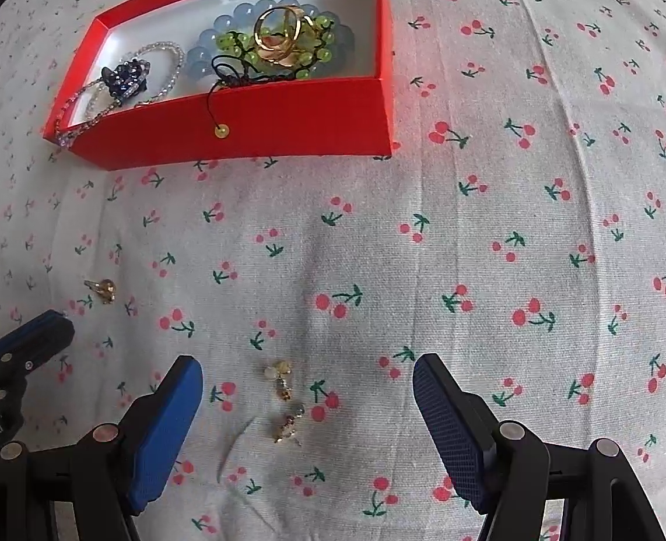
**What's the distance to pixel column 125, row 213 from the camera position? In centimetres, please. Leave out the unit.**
17.8

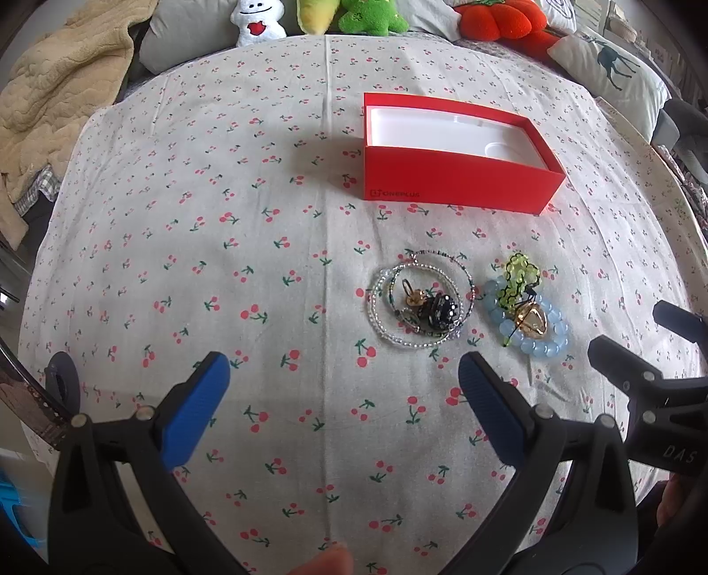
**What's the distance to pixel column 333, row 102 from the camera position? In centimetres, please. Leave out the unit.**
28.5

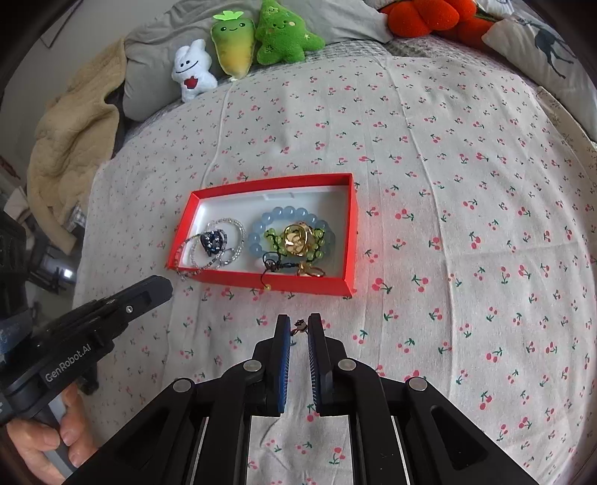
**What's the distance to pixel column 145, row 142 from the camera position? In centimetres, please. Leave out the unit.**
39.2

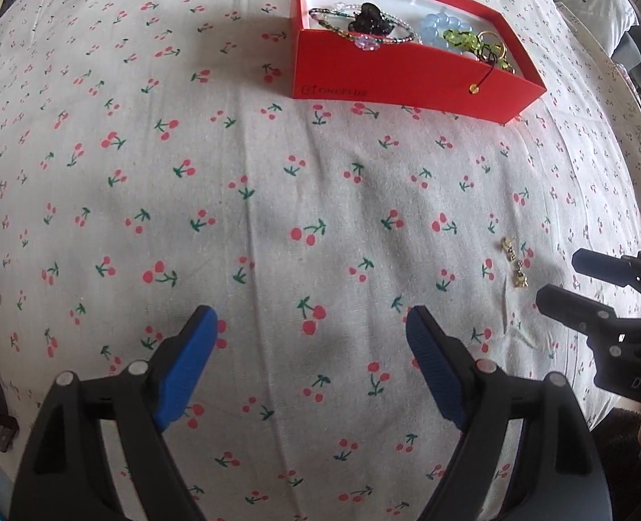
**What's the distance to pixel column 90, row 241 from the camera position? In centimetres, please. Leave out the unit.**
11.4

